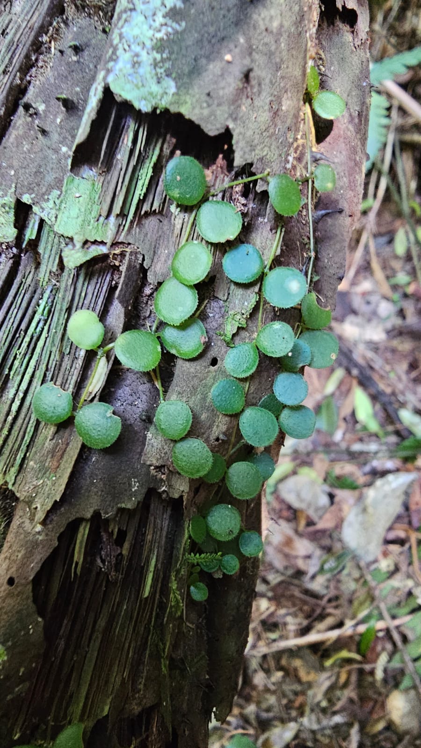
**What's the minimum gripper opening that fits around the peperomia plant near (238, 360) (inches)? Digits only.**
2.6

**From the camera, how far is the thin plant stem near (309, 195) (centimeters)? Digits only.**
15.8

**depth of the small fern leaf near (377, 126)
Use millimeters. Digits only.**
355

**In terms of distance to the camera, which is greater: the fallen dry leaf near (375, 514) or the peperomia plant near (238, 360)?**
fallen dry leaf

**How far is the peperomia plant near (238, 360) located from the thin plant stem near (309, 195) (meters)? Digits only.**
0.049

